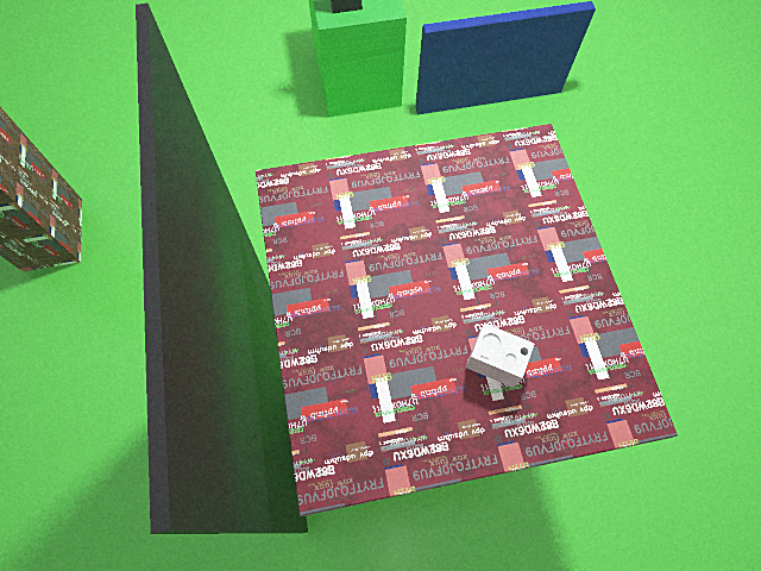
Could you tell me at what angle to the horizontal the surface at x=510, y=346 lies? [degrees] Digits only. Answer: 1
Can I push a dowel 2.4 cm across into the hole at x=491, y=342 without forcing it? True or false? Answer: True
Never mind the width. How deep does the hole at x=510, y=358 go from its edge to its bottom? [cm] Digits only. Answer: 0.5
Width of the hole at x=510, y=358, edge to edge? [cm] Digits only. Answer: 2.1
